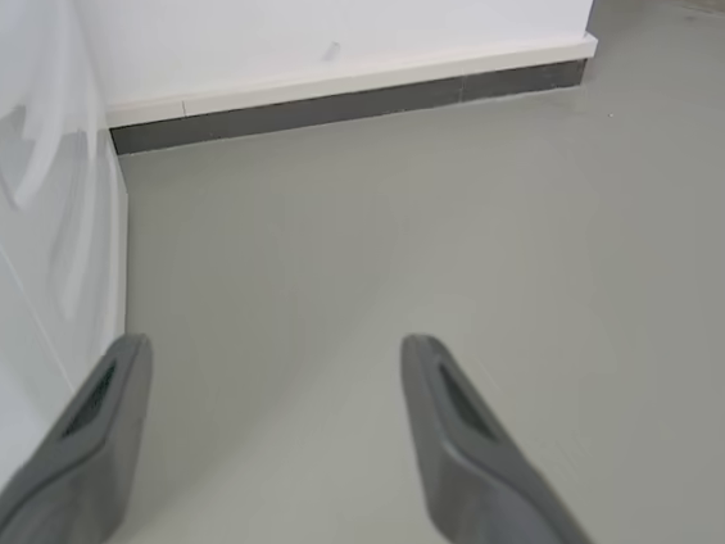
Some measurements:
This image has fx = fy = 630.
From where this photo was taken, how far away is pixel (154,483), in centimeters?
52.5 cm
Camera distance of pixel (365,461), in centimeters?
55.1 cm
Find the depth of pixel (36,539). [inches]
2.6 in
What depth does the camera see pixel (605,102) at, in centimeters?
98.4 cm
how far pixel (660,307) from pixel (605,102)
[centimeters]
40.7 cm
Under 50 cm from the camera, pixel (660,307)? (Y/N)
N
